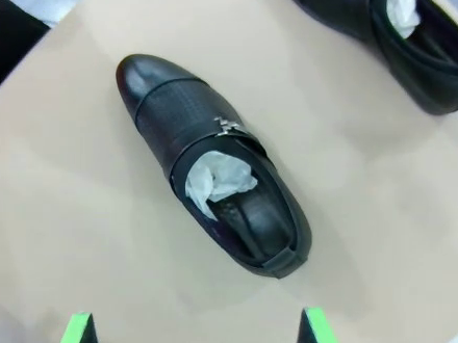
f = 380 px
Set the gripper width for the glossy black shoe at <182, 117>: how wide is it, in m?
0.078
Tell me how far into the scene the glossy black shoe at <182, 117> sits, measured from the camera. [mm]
325
